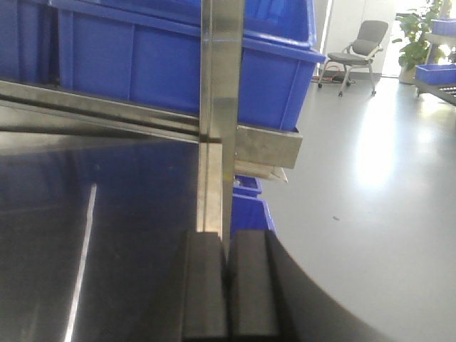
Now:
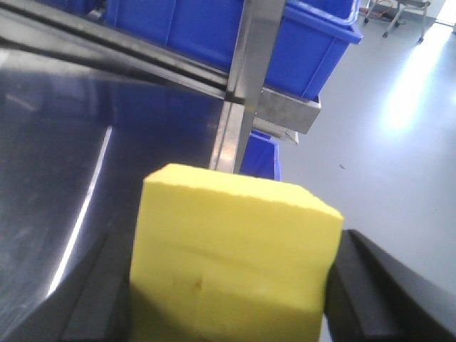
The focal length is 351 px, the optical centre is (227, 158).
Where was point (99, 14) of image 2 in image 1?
[54, 83]
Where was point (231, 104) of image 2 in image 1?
[207, 144]
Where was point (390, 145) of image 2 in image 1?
[376, 189]
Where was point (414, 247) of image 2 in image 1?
[434, 287]
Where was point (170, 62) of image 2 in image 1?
[135, 117]
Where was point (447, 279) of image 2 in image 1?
out of view
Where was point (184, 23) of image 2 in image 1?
[144, 74]
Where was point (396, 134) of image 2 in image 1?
[378, 177]
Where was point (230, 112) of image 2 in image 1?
[208, 152]
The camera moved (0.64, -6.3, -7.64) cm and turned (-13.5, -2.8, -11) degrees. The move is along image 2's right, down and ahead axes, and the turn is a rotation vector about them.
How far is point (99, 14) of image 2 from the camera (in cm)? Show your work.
Match in image 1: (54, 83)
Lens distortion: small
Without the rotation = (54, 83) rotated by (13.5, 2.8, 11) degrees = (87, -40)
Parallax in y = -40 - 14 = -54 px
Pixels from centre = -40 - 158 = -198 px
Depth = (focal length * move down - pixels from centre * move ahead) / parallax = (351 * (-6.3) - (-198) * (-7.64)) / (-54) = (-2211.3 - 1512.72) / (-54) = -3724.02 / (-54) = 69.0 cm
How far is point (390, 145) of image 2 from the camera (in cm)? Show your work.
Match in image 1: (376, 189)
Lens distortion: small
Without the rotation = (376, 189) rotated by (13.5, 2.8, 11) degrees = (395, 136)
Parallax in y = 136 - 145 = -9 px, too small to triangulate
Depth by eye: about 265.3 cm
